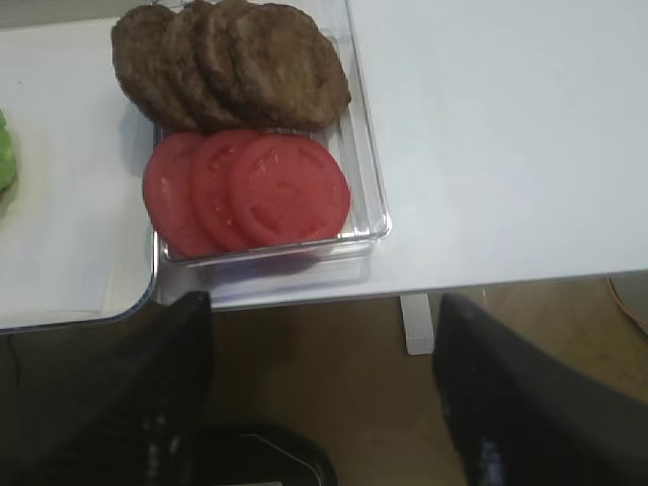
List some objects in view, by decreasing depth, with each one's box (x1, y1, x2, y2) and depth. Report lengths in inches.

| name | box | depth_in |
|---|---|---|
| clear plastic tray | [157, 0, 391, 267] | 13.7 |
| white tray | [0, 18, 157, 332] | 12.9 |
| brown meat patty | [228, 4, 350, 131] | 12.5 |
| red tomato slice | [230, 135, 350, 245] | 12.1 |
| brown meat patty | [194, 0, 254, 112] | 11.7 |
| brown meat patty | [162, 0, 243, 133] | 11.7 |
| red tomato slice | [192, 130, 260, 251] | 11.3 |
| brown meat patty | [111, 5, 197, 132] | 11.2 |
| red tomato slice | [143, 134, 222, 257] | 10.9 |

